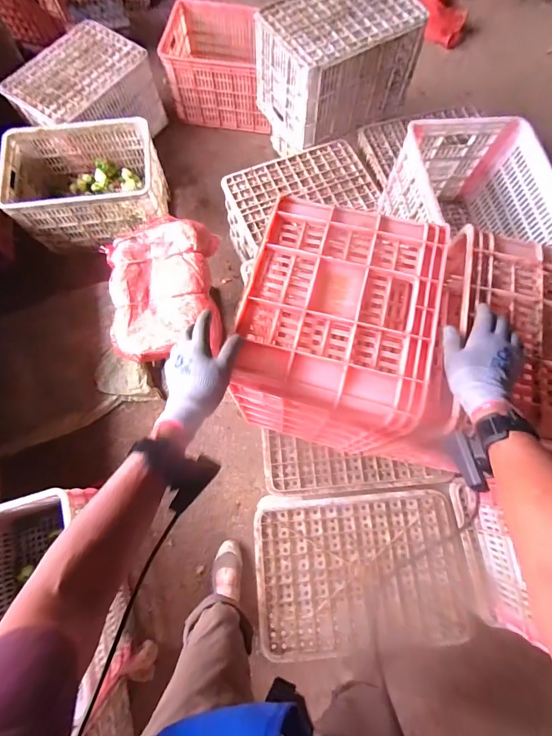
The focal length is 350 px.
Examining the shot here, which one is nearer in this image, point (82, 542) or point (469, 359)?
point (82, 542)

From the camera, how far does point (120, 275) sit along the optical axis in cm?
107.8

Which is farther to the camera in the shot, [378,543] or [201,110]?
[201,110]

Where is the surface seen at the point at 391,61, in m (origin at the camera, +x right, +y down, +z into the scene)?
(0.394, -1.048, 1.179)

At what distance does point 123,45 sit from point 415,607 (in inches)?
85.22

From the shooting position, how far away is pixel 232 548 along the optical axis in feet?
3.58

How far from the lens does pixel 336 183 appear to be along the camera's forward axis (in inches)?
47.89

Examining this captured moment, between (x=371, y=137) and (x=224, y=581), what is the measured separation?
1.61m

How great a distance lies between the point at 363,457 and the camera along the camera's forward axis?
3.106 feet

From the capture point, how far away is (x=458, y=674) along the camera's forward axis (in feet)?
3.46

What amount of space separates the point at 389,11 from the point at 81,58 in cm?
113.8

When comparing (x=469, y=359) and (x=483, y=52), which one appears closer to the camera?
(x=469, y=359)

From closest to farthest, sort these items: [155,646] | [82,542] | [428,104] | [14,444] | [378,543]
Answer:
[82,542]
[378,543]
[155,646]
[14,444]
[428,104]

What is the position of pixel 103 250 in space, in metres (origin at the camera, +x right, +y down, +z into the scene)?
(-0.548, -0.374, 1.108)

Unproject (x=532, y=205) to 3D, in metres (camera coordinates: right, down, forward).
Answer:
(0.718, -0.456, 0.963)

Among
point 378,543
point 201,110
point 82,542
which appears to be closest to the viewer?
point 82,542

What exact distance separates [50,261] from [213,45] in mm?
1216

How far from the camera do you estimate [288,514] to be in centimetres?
90.8

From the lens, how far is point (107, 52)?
1.35m

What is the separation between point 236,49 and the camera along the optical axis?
1596mm

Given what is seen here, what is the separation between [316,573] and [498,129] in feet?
4.32

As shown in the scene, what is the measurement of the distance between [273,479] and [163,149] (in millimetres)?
1661

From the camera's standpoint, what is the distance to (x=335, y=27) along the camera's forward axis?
1.11 metres
